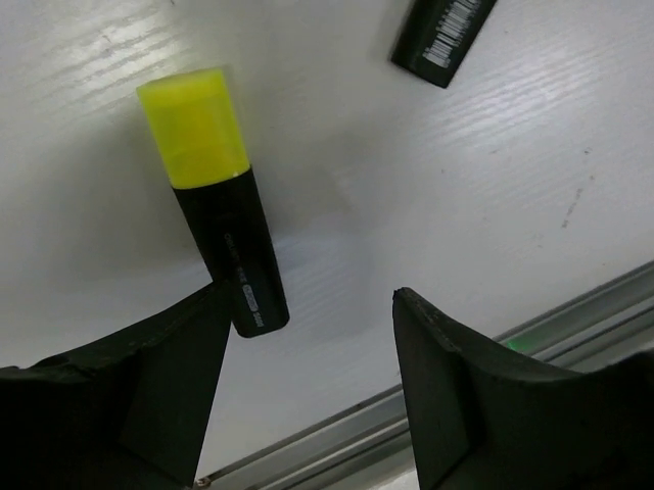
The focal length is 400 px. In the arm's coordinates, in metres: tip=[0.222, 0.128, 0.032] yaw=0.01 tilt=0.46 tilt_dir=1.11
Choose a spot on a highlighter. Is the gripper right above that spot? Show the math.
Highlighter: at (189, 109)
Spot straight below the gripper: (300, 260)
Offset right in the image ≈ -0.035 m
Offset up in the image ≈ 0.065 m
Image right, in the arm's axes = (cos(yaw), sin(yaw)) = (cos(0.01), sin(0.01)) = (1.000, 0.010)
Image up, in the arm's axes = (-sin(yaw), cos(yaw)) = (-0.010, 1.000)
Move = offset right × image right + offset up × image up = -0.035 × (1.000, 0.010) + 0.065 × (-0.010, 1.000) = (-0.036, 0.065) m
New position = tip + move = (0.222, 0.128) + (-0.036, 0.065) = (0.186, 0.193) m
Length of the move = √((-0.036)² + 0.065²) = 0.074 m
Lined up (within 0.02 m)? 0.074 ≥ 0.02, so no
